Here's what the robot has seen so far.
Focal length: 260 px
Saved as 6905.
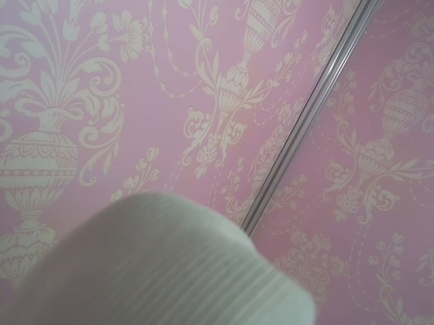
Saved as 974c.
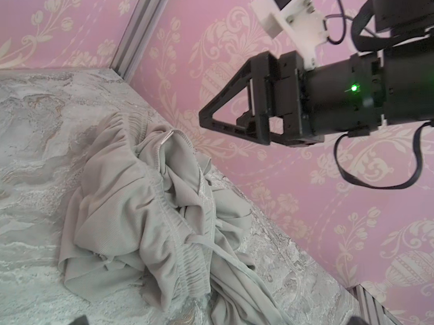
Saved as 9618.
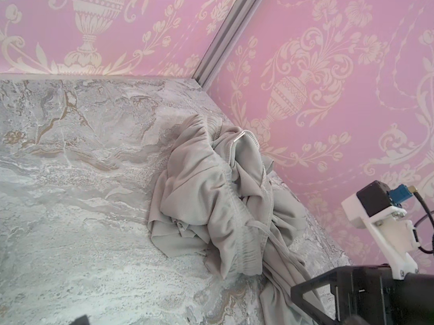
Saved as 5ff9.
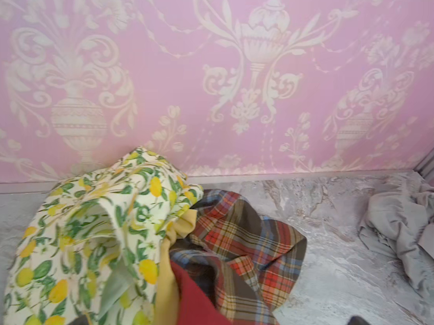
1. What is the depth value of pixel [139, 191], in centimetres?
About 27.0 cm
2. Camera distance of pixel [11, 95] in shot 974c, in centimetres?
About 35.8 cm
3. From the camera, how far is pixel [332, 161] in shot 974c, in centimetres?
About 54.5 cm
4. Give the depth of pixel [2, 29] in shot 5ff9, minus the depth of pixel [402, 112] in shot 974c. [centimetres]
14.1 cm
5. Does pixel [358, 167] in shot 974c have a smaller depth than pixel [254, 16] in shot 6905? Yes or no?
No
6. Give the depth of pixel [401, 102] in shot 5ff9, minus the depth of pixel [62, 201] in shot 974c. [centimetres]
27.6 cm
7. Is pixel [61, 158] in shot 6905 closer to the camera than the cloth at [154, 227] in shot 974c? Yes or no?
No
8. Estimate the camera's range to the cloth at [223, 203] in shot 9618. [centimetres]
About 31.9 cm
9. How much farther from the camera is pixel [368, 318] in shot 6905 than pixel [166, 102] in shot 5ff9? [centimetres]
18.5 cm
